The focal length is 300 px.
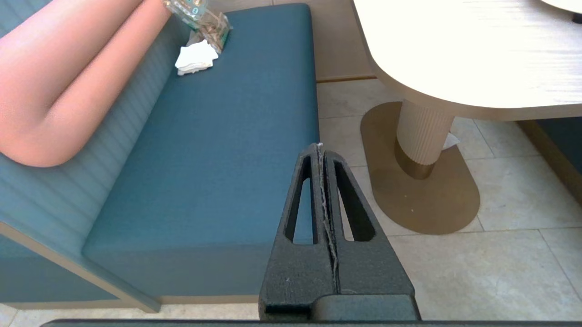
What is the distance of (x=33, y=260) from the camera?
25.12 inches

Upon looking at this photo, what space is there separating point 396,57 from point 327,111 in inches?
42.19

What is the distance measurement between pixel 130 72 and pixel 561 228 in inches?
56.51

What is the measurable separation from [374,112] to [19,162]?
4.327ft

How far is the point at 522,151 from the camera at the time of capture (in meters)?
1.216

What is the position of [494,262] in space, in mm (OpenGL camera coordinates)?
(657, -314, -942)

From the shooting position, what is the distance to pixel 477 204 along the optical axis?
3.537 feet

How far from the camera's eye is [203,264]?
652 mm

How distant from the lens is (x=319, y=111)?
149.8 cm

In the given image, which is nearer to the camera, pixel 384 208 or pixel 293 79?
pixel 293 79

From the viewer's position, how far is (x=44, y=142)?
0.524 m

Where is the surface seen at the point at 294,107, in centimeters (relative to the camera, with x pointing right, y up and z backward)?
(0.9, 16.2, -82.5)

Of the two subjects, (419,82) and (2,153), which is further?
(2,153)

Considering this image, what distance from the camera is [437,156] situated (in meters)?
1.097

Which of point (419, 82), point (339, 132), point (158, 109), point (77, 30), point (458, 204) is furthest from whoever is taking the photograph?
point (339, 132)

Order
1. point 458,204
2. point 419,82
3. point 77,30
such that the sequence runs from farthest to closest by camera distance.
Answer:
point 458,204, point 77,30, point 419,82

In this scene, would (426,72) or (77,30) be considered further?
(77,30)

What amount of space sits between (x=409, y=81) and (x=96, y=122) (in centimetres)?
63.3

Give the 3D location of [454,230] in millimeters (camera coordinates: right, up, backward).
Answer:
(567, -227, -1017)

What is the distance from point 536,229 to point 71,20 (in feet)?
4.780

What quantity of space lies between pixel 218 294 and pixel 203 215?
0.336m

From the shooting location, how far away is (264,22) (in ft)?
3.970

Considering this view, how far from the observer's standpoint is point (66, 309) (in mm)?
995
